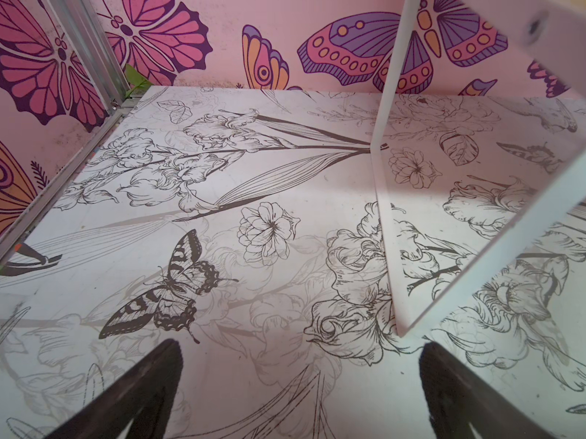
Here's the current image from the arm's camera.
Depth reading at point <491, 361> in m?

approx. 0.16 m

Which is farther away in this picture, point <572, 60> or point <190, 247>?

point <190, 247>

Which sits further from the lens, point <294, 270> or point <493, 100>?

point <493, 100>

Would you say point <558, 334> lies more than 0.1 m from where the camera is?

yes

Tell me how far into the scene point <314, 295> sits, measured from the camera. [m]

approx. 0.18 m

